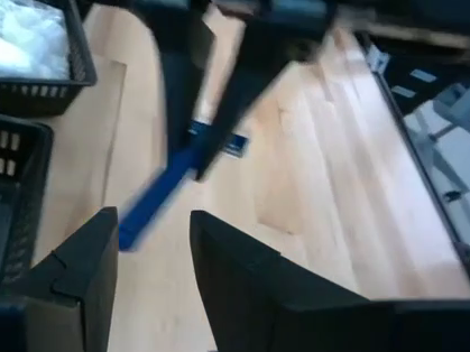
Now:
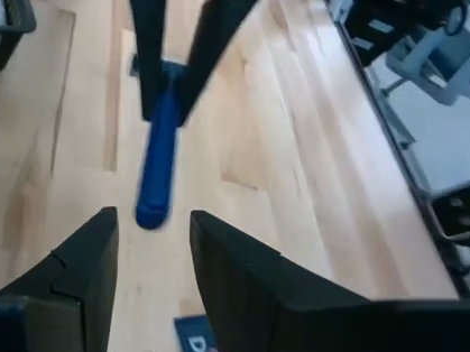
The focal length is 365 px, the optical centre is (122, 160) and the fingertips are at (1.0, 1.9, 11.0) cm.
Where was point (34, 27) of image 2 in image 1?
[95, 81]
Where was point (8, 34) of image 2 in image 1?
[72, 86]
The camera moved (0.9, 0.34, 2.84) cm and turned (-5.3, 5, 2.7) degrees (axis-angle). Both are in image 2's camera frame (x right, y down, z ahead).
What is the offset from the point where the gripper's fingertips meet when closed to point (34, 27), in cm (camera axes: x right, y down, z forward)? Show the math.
Same point in image 1: (95, 81)
Lens distortion: small
With the camera's turn undone = (95, 81) rotated by (5.3, -5, -2.7) degrees = (57, 46)
Shift in x = 57 - 34 = 23 px
Pixels from centre = 57 - 122 = -65 px
Depth = (focal length · move right - pixels from centre · move ahead) / shift = (365 · 0.9 - (-65) · 2.84) / 23 = (328.5 - (-184.6)) / 23 = 513.1 / 23 = 22.3 cm
Right of the camera = (x - centre x) · depth / focal length = (34 - 122) · 22.3 / 365 = -5.4 cm
Down from the camera = (y - centre y) · depth / focal length = (27 - 160) · 22.3 / 365 = -8.1 cm
From the fingertips = (right, down, depth) - fingertips = (-5.4, -8.1, 22.3) - (1.0, 1.9, 11.0) = (-6.4, -10.0, 11.3) cm
Would closing now pinch that exact spot? no
